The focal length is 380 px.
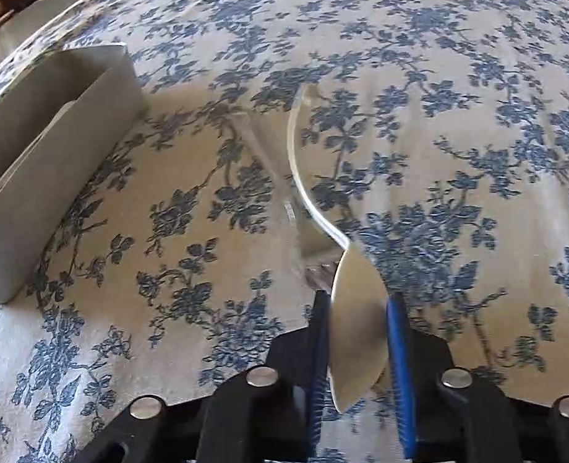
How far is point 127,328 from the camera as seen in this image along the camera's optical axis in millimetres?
178

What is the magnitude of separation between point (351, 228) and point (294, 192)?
0.040 meters

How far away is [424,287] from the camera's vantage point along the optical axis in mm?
170

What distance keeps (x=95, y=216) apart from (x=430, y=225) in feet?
0.665

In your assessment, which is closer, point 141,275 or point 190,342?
point 190,342

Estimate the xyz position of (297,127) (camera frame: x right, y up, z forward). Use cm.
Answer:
(0.8, 6.9, 24.9)

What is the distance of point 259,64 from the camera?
12.10 inches

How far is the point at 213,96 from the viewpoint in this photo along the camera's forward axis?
28.5cm

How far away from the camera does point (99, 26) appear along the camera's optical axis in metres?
0.457

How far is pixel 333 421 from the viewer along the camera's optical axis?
0.463ft

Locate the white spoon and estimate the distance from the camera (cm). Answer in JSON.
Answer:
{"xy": [355, 320], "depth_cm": 12.3}

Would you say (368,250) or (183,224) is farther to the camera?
(183,224)

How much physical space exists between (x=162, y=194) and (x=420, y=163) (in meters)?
0.159

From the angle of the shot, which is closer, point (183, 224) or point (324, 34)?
point (183, 224)

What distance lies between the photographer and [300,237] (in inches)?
7.73

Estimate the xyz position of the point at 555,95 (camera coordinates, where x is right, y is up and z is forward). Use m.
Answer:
(0.226, 0.117, 0.248)

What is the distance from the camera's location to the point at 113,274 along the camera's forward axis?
0.649 ft

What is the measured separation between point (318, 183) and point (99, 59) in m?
0.225
